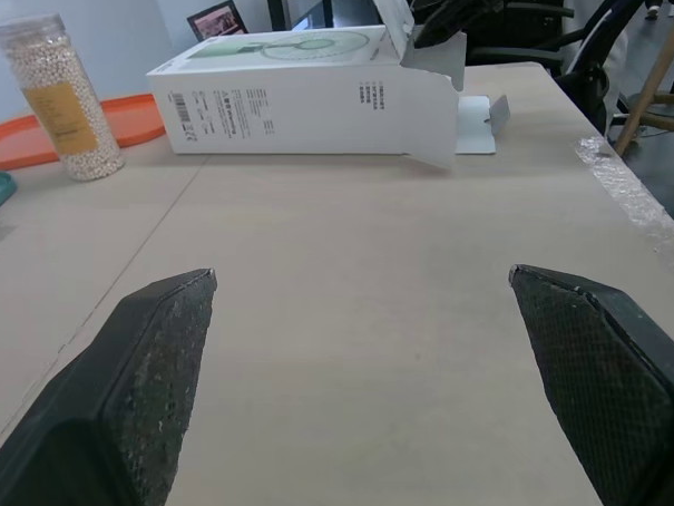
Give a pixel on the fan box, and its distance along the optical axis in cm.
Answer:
(310,105), 39.6 cm

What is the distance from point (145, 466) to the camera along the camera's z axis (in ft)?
0.210

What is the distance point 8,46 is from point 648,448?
1.608 ft

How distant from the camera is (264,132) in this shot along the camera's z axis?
0.420 metres

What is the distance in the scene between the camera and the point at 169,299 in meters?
0.077

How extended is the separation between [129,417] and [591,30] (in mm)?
1342

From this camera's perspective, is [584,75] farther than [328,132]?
Yes

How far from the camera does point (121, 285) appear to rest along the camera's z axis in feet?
0.975

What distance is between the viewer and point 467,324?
9.30 inches

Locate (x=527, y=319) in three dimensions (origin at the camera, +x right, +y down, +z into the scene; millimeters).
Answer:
(41, 14, 94)

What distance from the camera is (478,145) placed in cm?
40.6

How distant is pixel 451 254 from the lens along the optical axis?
287 mm

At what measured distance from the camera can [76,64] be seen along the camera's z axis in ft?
1.314

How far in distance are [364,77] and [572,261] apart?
0.727 feet

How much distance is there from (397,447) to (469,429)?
32 millimetres

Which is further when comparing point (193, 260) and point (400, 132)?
point (400, 132)

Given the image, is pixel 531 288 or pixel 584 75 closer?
pixel 531 288

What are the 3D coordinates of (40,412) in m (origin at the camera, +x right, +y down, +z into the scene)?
(-0.038, 0.020, 0.056)
